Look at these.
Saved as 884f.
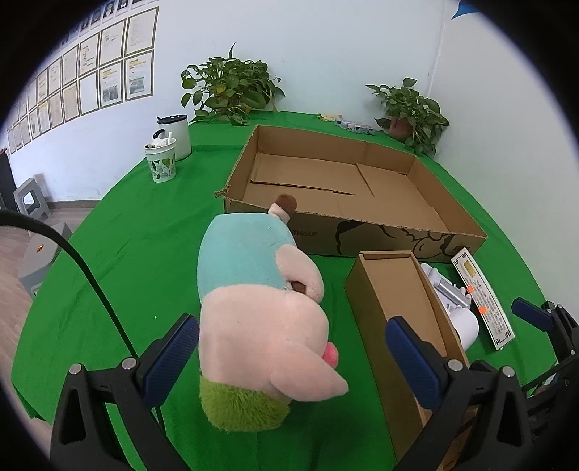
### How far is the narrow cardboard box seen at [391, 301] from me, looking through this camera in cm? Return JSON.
{"answer_cm": 20.0}

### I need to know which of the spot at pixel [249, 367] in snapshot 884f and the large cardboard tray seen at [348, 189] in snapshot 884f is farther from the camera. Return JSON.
{"answer": "large cardboard tray seen at [348, 189] in snapshot 884f"}

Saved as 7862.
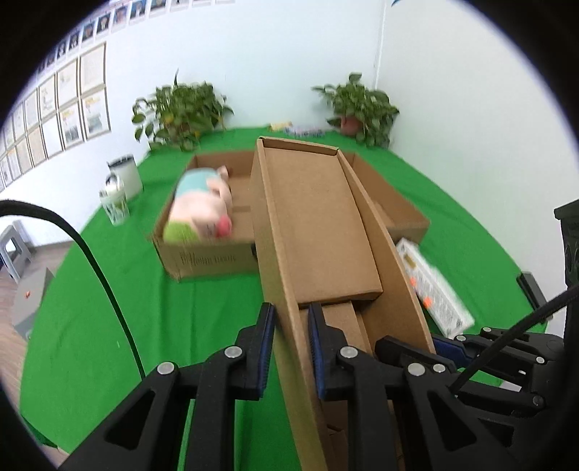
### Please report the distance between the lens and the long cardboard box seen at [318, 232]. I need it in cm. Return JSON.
{"answer_cm": 15.1}

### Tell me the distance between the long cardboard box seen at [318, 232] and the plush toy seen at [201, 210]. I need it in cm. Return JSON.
{"answer_cm": 18.8}

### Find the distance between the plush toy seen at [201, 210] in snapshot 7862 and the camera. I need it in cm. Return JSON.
{"answer_cm": 27.1}

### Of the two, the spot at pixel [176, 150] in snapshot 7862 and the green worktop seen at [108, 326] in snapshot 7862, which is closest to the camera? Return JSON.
{"answer": "green worktop seen at [108, 326] in snapshot 7862"}

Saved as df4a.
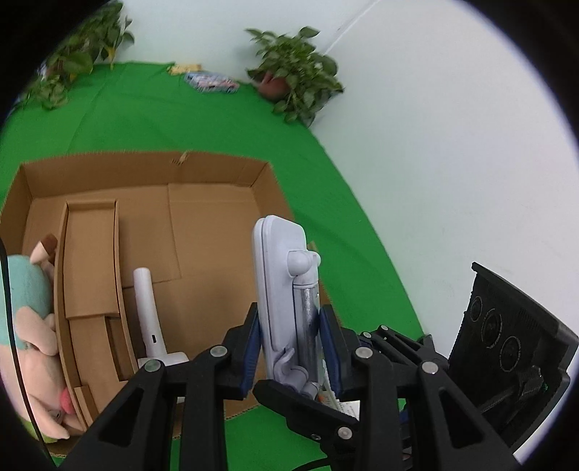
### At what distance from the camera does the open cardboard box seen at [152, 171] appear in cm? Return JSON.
{"answer_cm": 28.4}

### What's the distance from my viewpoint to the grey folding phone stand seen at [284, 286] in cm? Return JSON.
{"answer_cm": 12.1}

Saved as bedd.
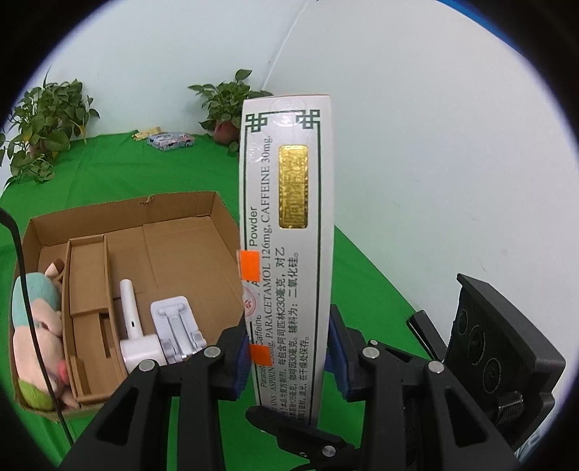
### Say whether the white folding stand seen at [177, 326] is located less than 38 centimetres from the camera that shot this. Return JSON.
{"answer": true}

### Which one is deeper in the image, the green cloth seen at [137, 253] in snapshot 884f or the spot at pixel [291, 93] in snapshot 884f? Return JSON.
{"answer": "spot at pixel [291, 93] in snapshot 884f"}

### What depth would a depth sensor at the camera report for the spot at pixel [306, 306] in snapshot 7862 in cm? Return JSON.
{"answer_cm": 12.7}

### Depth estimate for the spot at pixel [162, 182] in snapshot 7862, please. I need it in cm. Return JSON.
{"answer_cm": 53.1}

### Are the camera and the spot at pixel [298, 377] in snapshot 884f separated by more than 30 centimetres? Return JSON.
{"answer": false}

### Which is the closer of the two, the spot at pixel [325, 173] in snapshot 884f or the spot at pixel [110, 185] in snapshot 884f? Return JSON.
{"answer": "spot at pixel [325, 173] in snapshot 884f"}

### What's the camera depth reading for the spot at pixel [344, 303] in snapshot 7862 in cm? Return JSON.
{"answer_cm": 14.3}

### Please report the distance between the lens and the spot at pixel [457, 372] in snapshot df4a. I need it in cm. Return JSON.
{"answer_cm": 11.8}

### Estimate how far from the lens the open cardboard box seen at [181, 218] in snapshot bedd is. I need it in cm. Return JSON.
{"answer_cm": 47.2}

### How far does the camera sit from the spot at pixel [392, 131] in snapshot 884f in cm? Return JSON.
{"answer_cm": 102.0}

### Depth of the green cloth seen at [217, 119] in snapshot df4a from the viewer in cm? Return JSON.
{"answer_cm": 52.4}

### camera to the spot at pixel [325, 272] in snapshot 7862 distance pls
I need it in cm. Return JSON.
{"answer_cm": 13.8}

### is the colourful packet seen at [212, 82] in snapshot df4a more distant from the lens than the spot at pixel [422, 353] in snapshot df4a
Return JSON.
{"answer": true}

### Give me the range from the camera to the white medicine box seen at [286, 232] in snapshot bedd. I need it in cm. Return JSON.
{"answer_cm": 7.8}

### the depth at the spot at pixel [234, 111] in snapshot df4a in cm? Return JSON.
{"answer_cm": 59.5}

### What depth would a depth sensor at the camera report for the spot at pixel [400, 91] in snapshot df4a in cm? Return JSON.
{"answer_cm": 54.0}

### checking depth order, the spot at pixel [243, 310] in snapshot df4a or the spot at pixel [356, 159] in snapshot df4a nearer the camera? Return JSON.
{"answer": "spot at pixel [243, 310] in snapshot df4a"}

